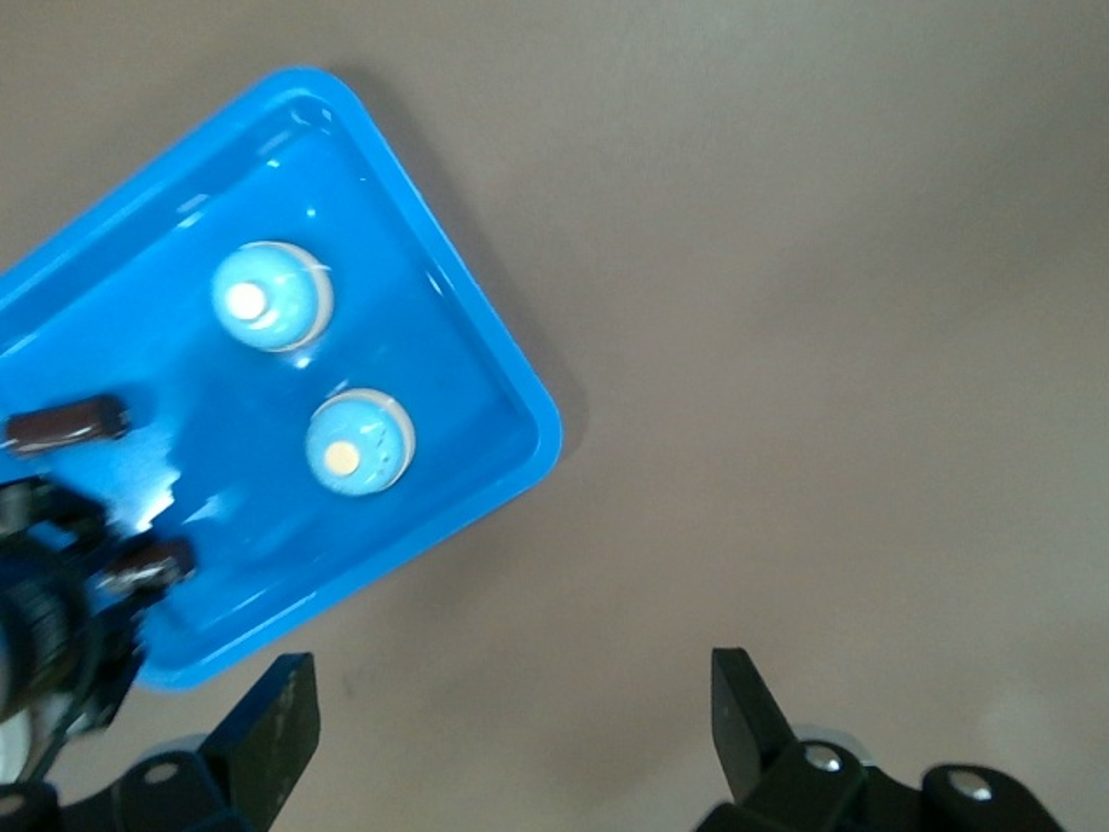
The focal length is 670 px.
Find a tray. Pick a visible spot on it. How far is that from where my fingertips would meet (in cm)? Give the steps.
Where the fingertips would meet: at (514, 662), depth ≈ 16.4 cm
Tray: at (468, 371), depth ≈ 41.7 cm
Ahead = object depth - fingertip depth = 41.7 - 16.4 = 25.3 cm
Right of the fingertips ≈ -4.5 cm
Down from the fingertips ≈ -8.9 cm
Distance = √(ahead² + right² + down²) = √(25.3² + (-4.5)² + (-8.9)²) = 27.2 cm
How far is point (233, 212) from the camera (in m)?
0.398
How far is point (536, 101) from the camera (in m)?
0.384
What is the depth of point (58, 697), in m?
0.283
